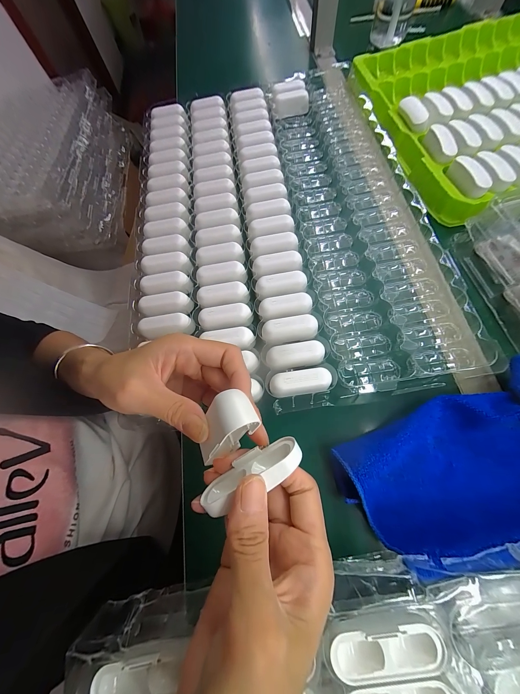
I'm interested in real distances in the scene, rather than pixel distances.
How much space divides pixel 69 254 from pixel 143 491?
992 millimetres

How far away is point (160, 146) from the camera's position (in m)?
0.395

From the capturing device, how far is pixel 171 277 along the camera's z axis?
0.299 meters

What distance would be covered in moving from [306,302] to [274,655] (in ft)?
0.820

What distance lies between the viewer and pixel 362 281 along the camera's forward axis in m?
0.296

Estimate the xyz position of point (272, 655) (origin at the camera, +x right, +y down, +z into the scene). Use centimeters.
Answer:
(0.5, 11.5, 8.7)

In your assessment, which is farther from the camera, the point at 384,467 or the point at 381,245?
the point at 381,245

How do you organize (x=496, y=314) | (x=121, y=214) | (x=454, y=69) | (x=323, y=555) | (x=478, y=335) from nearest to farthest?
(x=323, y=555) < (x=478, y=335) < (x=496, y=314) < (x=454, y=69) < (x=121, y=214)

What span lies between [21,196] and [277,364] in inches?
30.38

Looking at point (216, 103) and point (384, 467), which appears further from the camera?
point (216, 103)

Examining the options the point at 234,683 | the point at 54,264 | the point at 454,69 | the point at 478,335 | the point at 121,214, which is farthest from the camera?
the point at 121,214

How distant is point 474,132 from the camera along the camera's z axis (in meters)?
0.322

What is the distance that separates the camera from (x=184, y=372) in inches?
7.12

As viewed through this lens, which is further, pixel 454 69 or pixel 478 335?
pixel 454 69

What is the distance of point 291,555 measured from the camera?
128 mm

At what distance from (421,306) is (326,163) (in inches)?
11.06

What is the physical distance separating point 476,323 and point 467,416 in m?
0.099

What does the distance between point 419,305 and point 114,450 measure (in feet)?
1.354

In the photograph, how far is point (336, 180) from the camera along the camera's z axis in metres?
0.363

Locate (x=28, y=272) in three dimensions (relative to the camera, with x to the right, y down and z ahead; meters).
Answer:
(-0.603, -0.194, 0.605)

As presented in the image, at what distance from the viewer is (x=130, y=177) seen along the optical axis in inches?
41.83

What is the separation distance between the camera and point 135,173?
3.526 feet

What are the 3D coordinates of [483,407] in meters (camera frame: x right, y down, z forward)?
(0.198, 0.053, 0.206)
